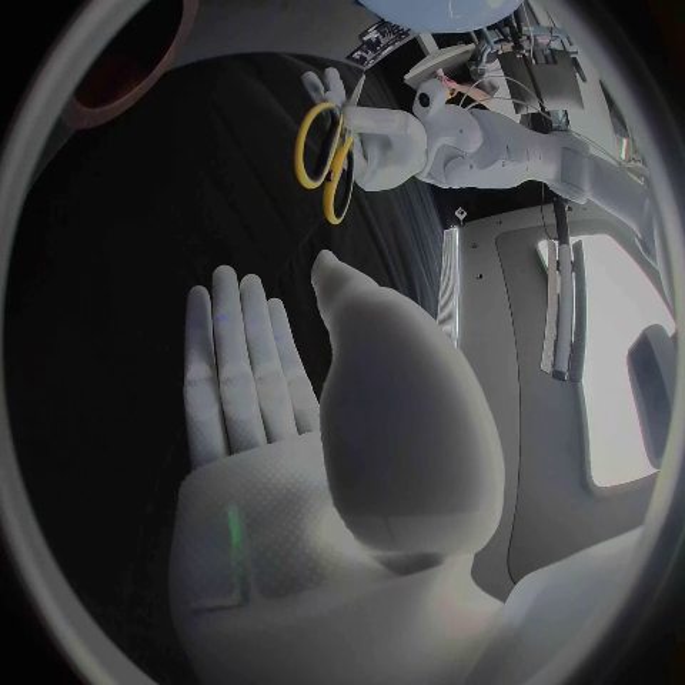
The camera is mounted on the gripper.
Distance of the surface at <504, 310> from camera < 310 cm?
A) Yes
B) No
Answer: A
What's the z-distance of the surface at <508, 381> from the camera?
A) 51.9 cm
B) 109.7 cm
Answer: B
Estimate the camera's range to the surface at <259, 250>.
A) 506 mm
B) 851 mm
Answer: A
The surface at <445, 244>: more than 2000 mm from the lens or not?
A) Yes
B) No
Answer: A
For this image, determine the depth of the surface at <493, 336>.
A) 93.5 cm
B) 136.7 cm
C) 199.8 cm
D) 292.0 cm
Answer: B
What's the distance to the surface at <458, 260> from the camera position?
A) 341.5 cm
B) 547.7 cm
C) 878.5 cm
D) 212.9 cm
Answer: D
